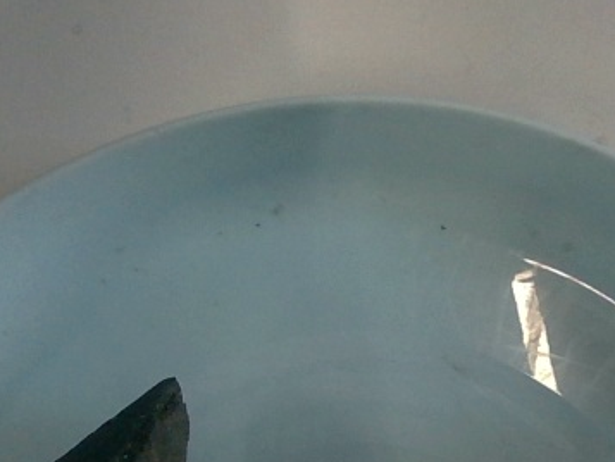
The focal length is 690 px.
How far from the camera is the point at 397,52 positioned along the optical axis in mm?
143

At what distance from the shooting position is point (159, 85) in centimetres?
14.7

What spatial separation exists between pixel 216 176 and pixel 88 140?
0.04 m

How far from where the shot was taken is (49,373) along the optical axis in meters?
0.12

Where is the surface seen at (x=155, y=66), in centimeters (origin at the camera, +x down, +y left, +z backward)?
(-3.4, 3.1, -14.9)

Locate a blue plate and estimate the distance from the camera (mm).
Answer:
(366,269), 122 mm

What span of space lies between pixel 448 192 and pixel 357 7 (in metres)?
0.05

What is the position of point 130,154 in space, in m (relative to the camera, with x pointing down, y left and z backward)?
(-0.012, 0.028, -0.118)

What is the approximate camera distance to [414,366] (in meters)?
0.12

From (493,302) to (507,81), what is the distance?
0.161ft

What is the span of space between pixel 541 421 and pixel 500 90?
6.6 cm

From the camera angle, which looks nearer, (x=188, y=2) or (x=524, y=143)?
(x=524, y=143)

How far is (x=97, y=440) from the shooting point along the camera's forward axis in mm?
85

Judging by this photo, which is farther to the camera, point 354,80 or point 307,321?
point 354,80

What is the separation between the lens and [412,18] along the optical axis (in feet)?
0.48

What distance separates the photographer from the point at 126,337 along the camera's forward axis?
12.5 centimetres

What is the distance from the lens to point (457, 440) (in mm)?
112

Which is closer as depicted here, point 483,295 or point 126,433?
point 126,433
